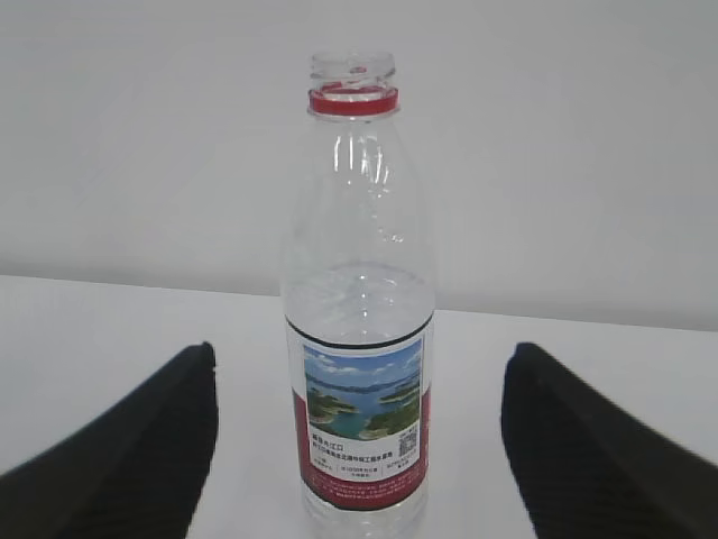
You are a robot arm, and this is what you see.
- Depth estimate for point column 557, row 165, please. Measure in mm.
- It's 404 mm away.
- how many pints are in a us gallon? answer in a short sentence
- there are eight pints in a us gallon.
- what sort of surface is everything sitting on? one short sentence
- it's a plain white surface with a pale grey background behind it.
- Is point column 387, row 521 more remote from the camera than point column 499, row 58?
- no
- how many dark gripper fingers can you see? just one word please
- two
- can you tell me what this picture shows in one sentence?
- a clear, uncapped plastic bottle with a red ring at its neck and a scenic label stands upright, with a dark gripper finger on either side in the foreground.
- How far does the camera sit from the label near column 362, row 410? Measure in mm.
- 219 mm.
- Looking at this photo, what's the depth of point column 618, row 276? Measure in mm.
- Close to 437 mm.
